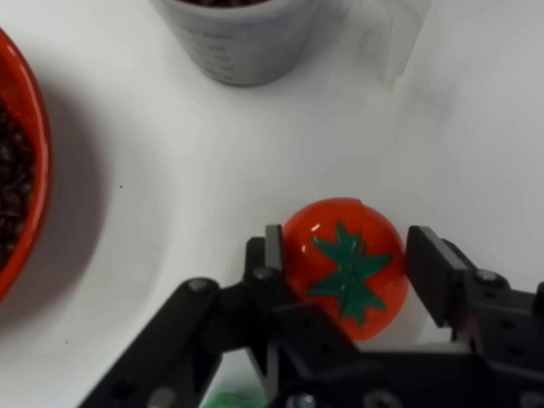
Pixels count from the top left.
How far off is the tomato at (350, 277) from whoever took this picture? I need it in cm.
Approximately 16.4 centimeters.

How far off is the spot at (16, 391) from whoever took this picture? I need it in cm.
Approximately 20.8 centimeters.

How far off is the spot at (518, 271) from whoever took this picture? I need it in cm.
Approximately 20.2 centimeters.

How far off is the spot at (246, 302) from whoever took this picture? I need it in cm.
Approximately 11.9 centimeters.

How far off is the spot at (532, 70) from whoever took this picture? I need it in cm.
Approximately 20.9 centimeters.

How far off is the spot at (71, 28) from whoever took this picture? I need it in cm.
Approximately 22.2 centimeters.

